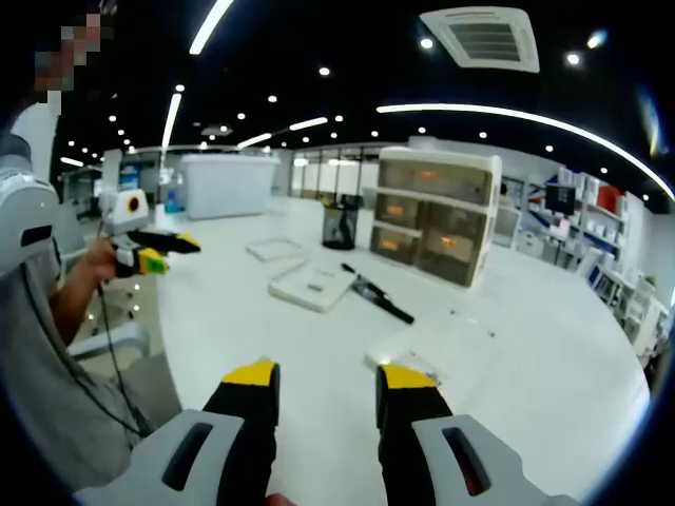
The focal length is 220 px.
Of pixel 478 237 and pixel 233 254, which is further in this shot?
pixel 233 254

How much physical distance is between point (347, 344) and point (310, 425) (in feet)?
0.316

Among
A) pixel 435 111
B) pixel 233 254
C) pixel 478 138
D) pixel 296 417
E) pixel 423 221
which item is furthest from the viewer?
pixel 478 138

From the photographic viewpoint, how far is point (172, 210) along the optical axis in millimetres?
912

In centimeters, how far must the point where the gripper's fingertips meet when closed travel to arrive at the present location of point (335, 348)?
7.7

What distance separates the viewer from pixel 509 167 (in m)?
3.589

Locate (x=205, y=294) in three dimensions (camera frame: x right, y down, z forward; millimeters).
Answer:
(-169, 45, 263)

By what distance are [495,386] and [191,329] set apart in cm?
30.3

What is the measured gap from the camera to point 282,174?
5513 millimetres

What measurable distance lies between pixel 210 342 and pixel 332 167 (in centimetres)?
593.9

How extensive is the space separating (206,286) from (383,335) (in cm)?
24.8

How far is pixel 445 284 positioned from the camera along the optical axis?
360 millimetres

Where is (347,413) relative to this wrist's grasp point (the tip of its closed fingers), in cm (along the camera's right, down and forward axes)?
(0.0, 5.3, 0.4)

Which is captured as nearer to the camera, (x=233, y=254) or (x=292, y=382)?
(x=292, y=382)

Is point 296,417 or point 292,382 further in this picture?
point 292,382

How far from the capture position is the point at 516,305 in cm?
28.9

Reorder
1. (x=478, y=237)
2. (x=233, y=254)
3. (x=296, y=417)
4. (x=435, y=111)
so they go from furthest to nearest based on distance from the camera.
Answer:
(x=435, y=111) > (x=233, y=254) > (x=478, y=237) > (x=296, y=417)

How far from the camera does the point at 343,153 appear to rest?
5414mm

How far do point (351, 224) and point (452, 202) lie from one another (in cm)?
23.1

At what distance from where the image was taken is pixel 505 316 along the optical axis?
0.256 metres

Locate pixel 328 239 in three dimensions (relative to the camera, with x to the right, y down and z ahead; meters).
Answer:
(-0.007, -0.048, 0.508)

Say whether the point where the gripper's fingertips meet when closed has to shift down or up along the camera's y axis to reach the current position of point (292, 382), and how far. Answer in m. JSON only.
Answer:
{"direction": "down", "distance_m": 0.040}

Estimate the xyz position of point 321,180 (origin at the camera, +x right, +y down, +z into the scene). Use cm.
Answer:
(-27.9, -212.3, 564.6)

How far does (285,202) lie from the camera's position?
145.3 centimetres

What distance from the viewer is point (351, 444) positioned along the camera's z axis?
0.107 metres

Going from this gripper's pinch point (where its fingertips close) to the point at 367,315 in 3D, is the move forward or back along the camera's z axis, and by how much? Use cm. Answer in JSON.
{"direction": "forward", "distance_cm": 13.0}

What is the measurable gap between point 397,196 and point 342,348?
0.312 m
